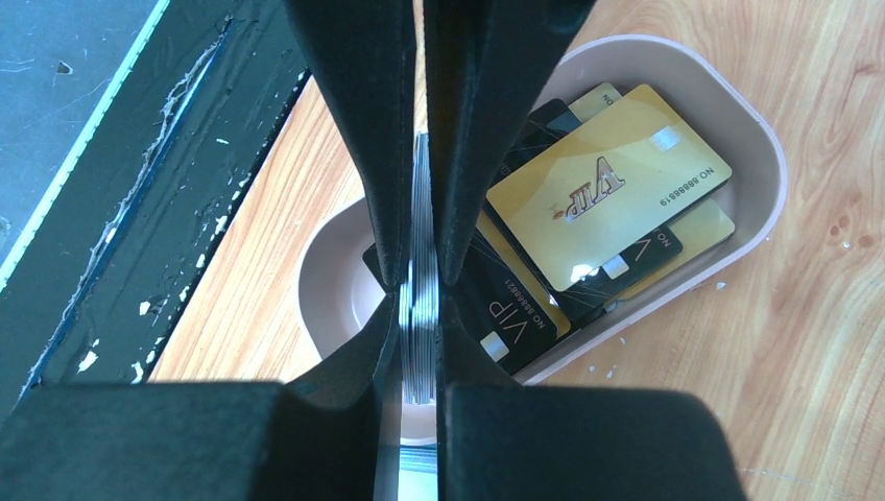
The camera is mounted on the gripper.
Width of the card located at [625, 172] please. Approx. 2 inches.
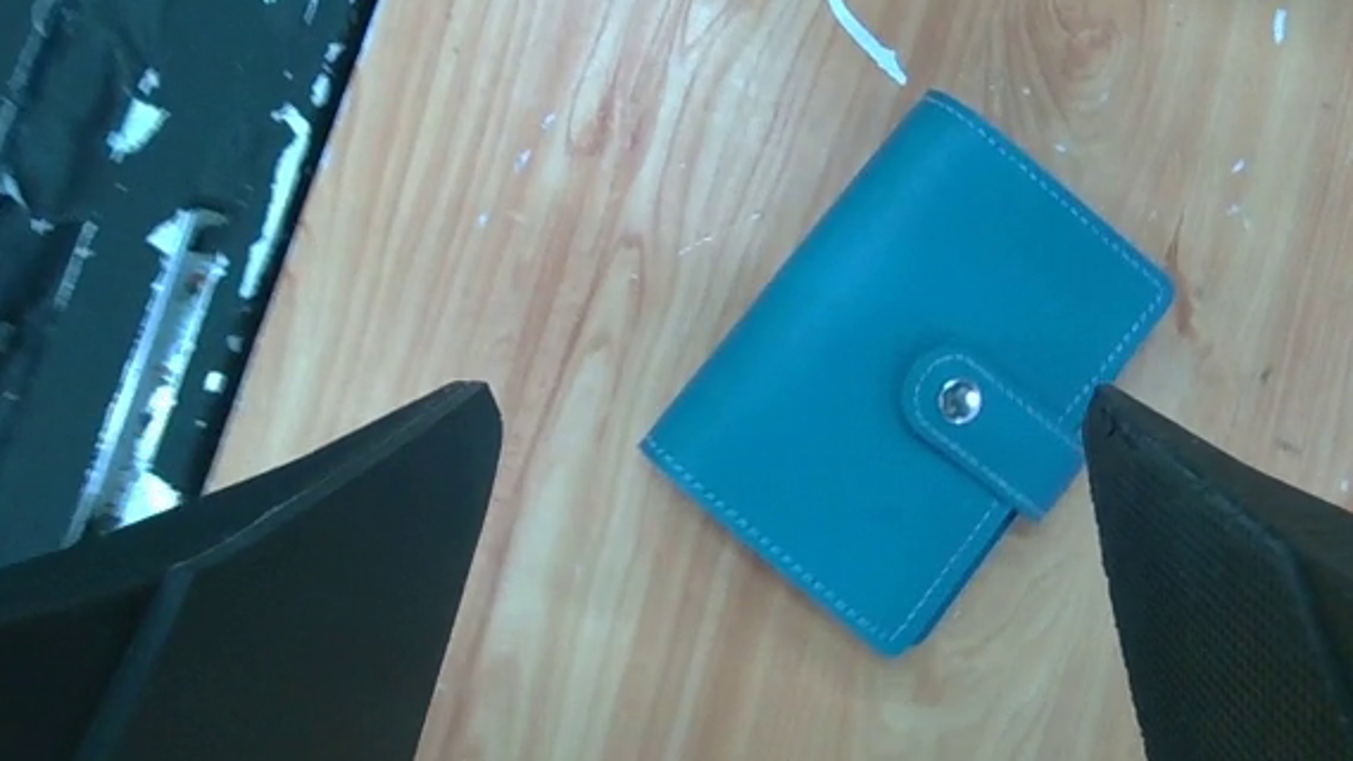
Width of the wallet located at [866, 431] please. Approx. 4 inches.
